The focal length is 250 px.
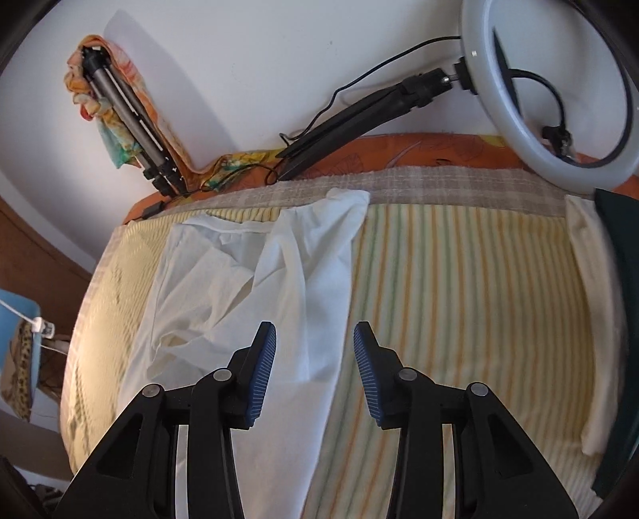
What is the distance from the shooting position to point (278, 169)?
0.276m

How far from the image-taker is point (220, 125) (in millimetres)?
290

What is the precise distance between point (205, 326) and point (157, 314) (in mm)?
79

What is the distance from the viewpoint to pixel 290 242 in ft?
0.633

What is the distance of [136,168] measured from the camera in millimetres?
381

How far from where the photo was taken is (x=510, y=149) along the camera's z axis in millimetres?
185

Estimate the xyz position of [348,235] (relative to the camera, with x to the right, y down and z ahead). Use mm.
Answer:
(24, -22, 184)

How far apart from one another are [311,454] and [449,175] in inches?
9.61

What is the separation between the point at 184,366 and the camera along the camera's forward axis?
17.0 centimetres

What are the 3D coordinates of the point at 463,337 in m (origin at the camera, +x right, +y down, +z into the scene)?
(0.087, 0.043, 0.122)

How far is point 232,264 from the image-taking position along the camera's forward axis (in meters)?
0.212

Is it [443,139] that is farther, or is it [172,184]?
[172,184]

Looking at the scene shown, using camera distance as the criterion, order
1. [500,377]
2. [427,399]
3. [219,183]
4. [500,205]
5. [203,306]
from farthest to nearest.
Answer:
[219,183] → [203,306] → [500,205] → [500,377] → [427,399]

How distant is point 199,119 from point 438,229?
33.8cm

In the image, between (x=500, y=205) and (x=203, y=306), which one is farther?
(x=203, y=306)

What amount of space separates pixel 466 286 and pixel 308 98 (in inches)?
10.03

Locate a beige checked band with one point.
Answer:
[459, 185]

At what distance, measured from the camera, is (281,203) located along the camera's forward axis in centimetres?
24.2
